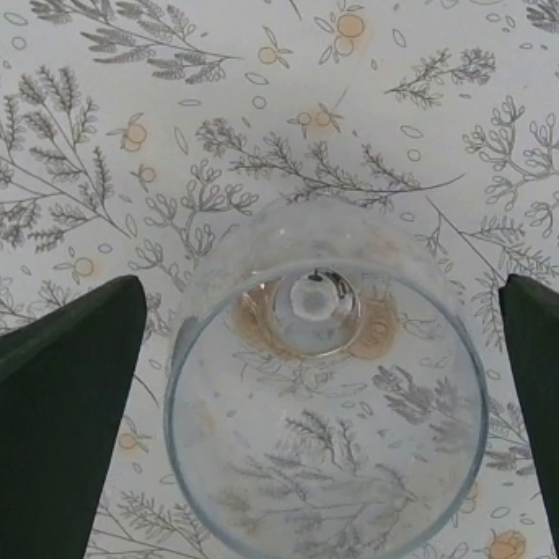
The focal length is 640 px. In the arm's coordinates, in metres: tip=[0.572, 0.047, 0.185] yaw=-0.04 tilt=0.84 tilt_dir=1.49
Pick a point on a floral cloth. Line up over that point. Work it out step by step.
Floral cloth: pixel (105, 31)
Where the gripper would land: (310, 241)
Gap right in the image ~ -0.098 m
Gap up in the image ~ 0.099 m
Image right, in the arm's axes = (cos(yaw), sin(yaw)) = (cos(-0.04), sin(-0.04)) = (0.999, -0.040)
Image up, in the arm's axes = (-sin(yaw), cos(yaw)) = (0.040, 0.999)
Move = gap right * image right + gap up * image up = -0.098 * (0.999, -0.040) + 0.099 * (0.040, 0.999) = (-0.094, 0.103) m
Goal = tip + move = (0.572, 0.047) + (-0.094, 0.103) = (0.478, 0.150) m
Distance to move = sqrt((-0.094)**2 + 0.103**2) = 0.139 m
Lined up to begin with (within 0.02 m)? 0.139 >= 0.02, so no
